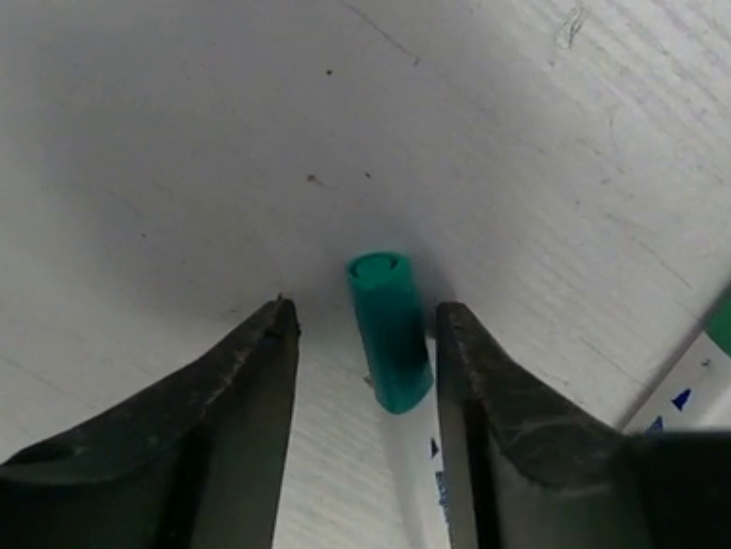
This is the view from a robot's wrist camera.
<question>nearer the camera? the spot at pixel (178,532) or the spot at pixel (262,451)</question>
<answer>the spot at pixel (178,532)</answer>
<question>Tell me which of the spot at pixel (281,135) and the spot at pixel (307,513) is more distant from the lens.</question>
<answer>the spot at pixel (307,513)</answer>
<question>What is the Euclidean distance between the spot at pixel (178,532) and the spot at pixel (300,498) (inches)?</question>
<answer>around 4.1 in</answer>
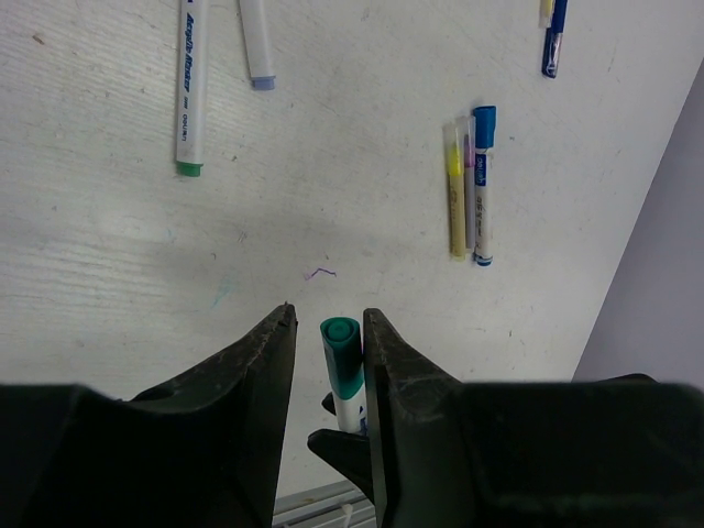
<question>nearer the camera? the spot at pixel (355,311) or the spot at pixel (367,493)</question>
<answer>the spot at pixel (367,493)</answer>
<question>Tell me which of the spot at pixel (304,315) and the spot at pixel (495,481) is more distant from the lens.</question>
<answer>the spot at pixel (304,315)</answer>
<question>What is the Euclidean distance between the spot at pixel (367,493) and the spot at pixel (44,23) (inches)?</question>
<answer>around 9.0 in</answer>
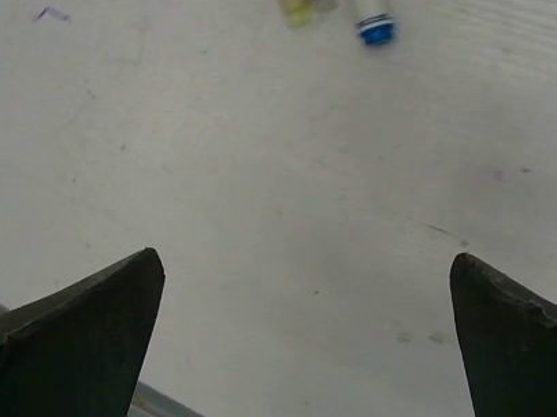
<question>nearer the camera? the spot at pixel (273,412) or the spot at pixel (405,131)</question>
<answer>the spot at pixel (405,131)</answer>
<question>Tell me which of the spot at pixel (69,95) and the spot at pixel (460,362) is more distant from the lens.</question>
<answer>the spot at pixel (69,95)</answer>
<question>What is the Euclidean distance between the spot at pixel (405,131) and the spot at pixel (69,95) (inches)?</question>
<answer>around 7.5 in</answer>
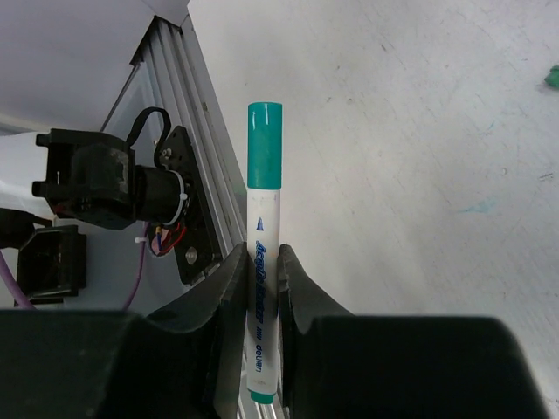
<question>nearer the camera? the spot at pixel (320,141) or the spot at pixel (412,337)</question>
<answer>the spot at pixel (412,337)</answer>
<question>Tell me which of the spot at pixel (38,77) and the spot at pixel (482,249) is more distant from the lens.</question>
<answer>the spot at pixel (38,77)</answer>
<question>What is the Euclidean distance between the spot at pixel (412,337) and the spot at pixel (320,141) (inches)?</question>
<answer>around 10.4 in</answer>
